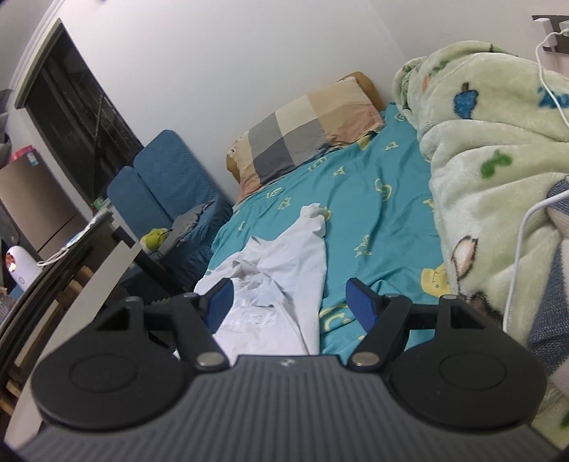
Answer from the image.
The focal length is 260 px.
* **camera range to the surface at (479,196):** 0.222 meters.
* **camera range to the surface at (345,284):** 0.420 meters.
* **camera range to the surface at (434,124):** 0.374 meters.
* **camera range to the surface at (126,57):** 1.162 meters.
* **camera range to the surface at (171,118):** 1.381 meters.
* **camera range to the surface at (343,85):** 1.096 meters.
